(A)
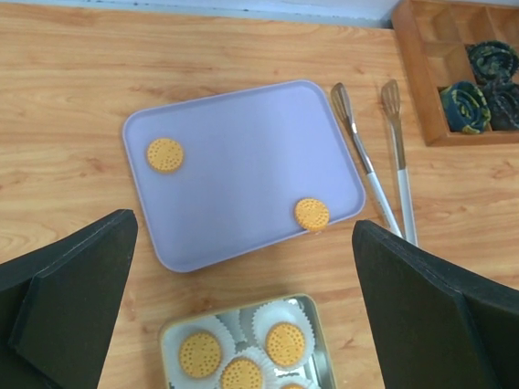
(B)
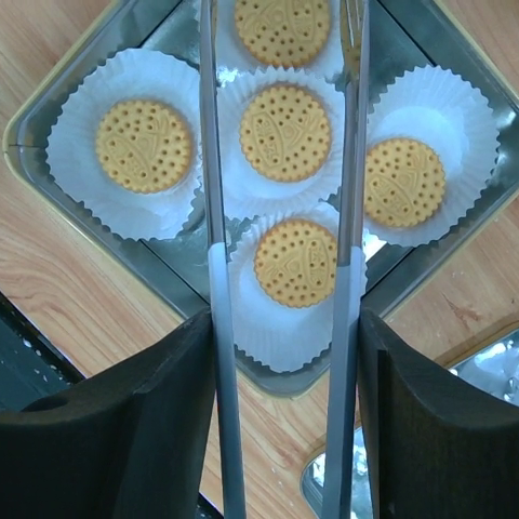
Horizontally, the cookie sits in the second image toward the left.
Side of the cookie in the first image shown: left.
